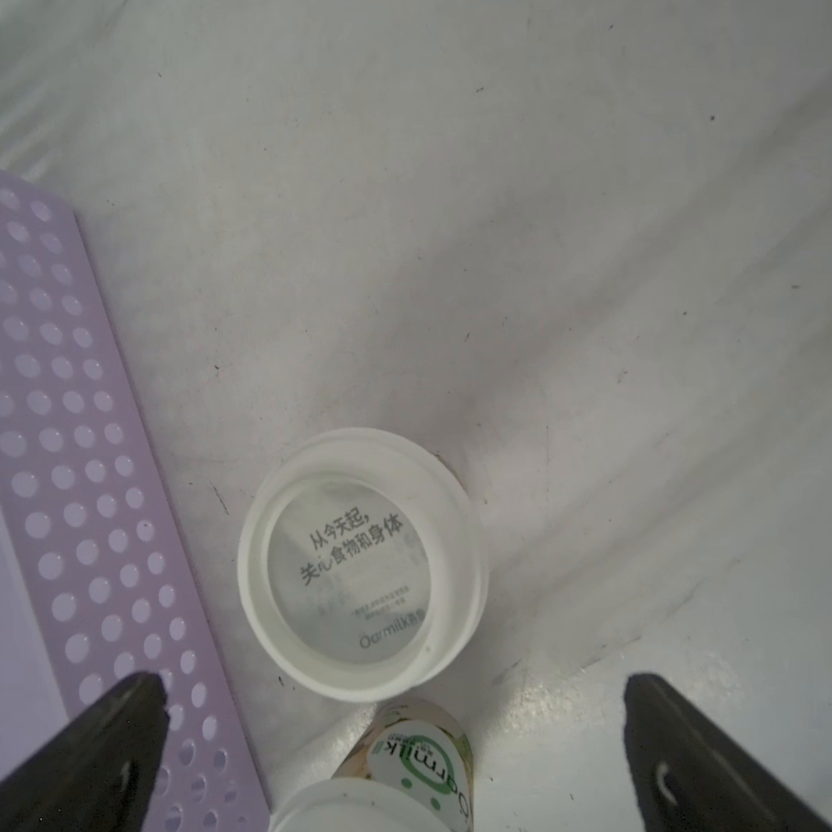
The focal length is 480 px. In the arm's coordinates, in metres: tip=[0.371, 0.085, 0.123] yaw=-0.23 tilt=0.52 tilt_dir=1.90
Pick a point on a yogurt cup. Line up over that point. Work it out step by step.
Yogurt cup: at (362, 576)
Spot straight below the gripper: (430, 632)
Gap right in the picture ≈ -0.022 m
Gap up in the picture ≈ 0.008 m
Picture right, in the arm's axes = (cos(yaw), sin(yaw)) = (cos(-0.23), sin(-0.23)) = (0.974, -0.228)
Picture up, in the arm's axes = (-sin(yaw), cos(yaw)) = (0.228, 0.974)
Move = gap right · picture right + gap up · picture up = -0.022 · (0.974, -0.228) + 0.008 · (0.228, 0.974) = (-0.020, 0.013) m
Goal = tip + move = (0.371, 0.085) + (-0.020, 0.013) = (0.351, 0.098) m
Length of the move = √((-0.020)² + 0.013²) = 0.024 m
Already lined up (within 0.02 m)? 0.024 ≥ 0.02, so no
